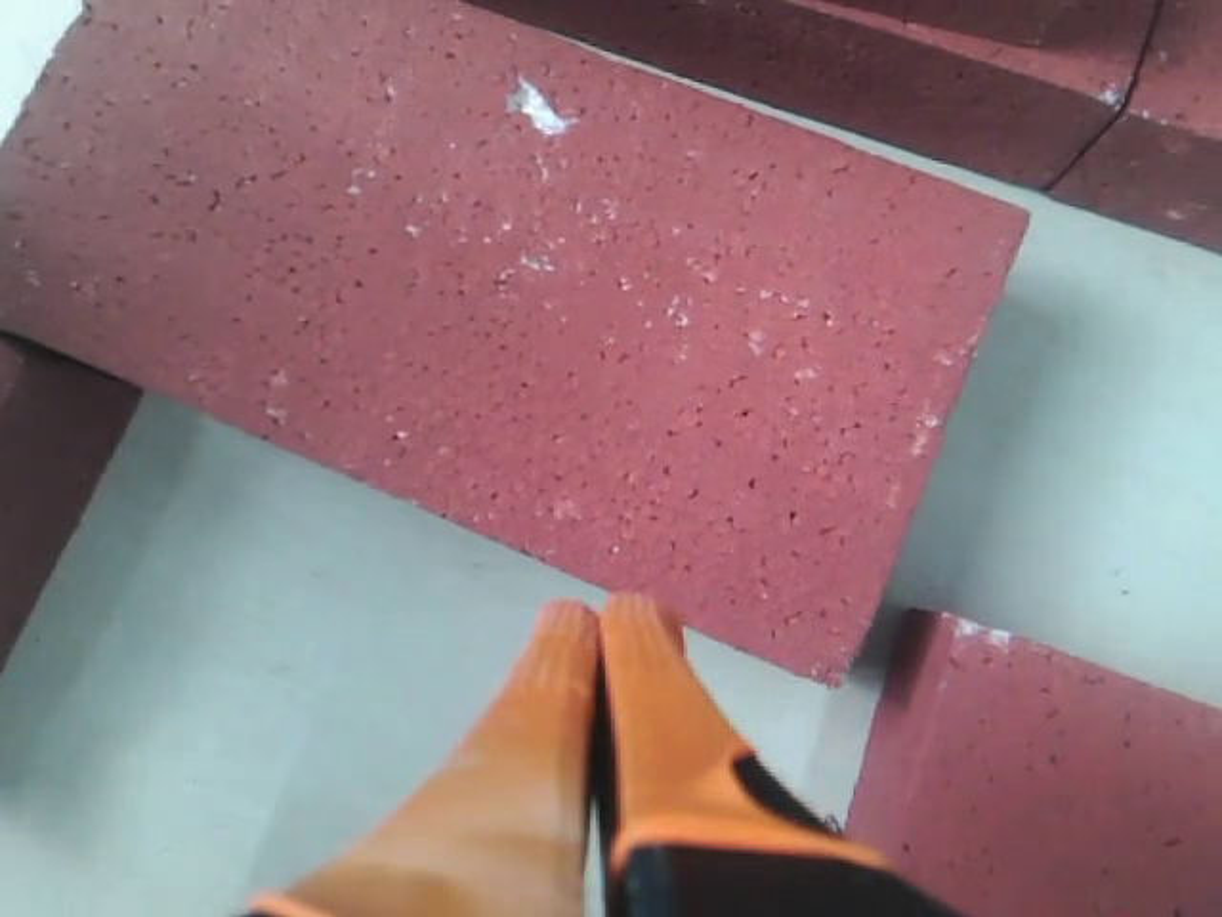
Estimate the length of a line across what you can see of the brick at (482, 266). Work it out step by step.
Real size ≈ 11.6 cm
Edges: (394, 492), (571, 44)
Apparent size = √((571 − 394)² + (492 − 44)²) = 482 px
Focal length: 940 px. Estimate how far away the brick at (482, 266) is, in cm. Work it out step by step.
Depth = focal length × real size ÷ apparent size = 940 × 11.6 ÷ 482 = 22.6 cm
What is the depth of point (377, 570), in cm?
26.1
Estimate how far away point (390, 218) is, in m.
0.227
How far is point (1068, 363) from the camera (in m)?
0.259
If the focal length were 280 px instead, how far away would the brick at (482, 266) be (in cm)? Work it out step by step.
Depth = focal length × real size ÷ apparent size = 280 × 11.6 ÷ 482 = 6.7 cm
